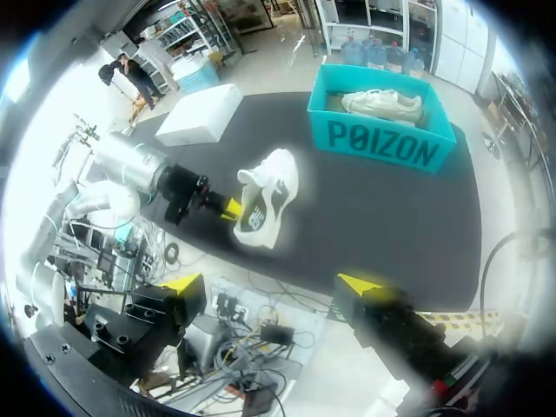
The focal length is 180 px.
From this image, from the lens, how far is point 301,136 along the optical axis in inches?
22.34

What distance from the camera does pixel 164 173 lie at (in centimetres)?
32.0

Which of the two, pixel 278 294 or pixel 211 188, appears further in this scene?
pixel 278 294

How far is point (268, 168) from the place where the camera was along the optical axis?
47.5cm

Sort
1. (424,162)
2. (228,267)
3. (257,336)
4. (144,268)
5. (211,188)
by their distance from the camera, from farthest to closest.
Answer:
(144,268) > (228,267) > (257,336) > (211,188) > (424,162)

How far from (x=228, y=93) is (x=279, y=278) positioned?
736mm

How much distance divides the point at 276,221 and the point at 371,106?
46.8 centimetres

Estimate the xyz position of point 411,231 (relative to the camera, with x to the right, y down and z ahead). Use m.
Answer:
(0.358, 0.053, 0.372)

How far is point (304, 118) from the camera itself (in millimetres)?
591

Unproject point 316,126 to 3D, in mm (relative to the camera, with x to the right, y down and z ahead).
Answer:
(117, -223, 439)

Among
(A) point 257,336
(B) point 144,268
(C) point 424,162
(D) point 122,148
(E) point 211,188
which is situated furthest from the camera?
(B) point 144,268

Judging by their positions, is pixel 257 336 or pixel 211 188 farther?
pixel 257 336

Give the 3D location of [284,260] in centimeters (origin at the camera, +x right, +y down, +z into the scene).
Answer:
(3.1, 12.5, 45.5)

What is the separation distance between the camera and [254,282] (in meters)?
1.11

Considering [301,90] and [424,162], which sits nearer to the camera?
[424,162]

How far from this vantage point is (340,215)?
44.9 cm

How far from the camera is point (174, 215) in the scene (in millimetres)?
322

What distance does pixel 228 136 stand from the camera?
67.3cm

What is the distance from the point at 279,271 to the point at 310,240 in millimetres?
112

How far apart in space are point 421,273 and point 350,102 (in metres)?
0.56

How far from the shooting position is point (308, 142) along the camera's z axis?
0.55 meters

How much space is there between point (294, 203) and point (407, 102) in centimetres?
51.2

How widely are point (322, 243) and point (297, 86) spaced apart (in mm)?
2088
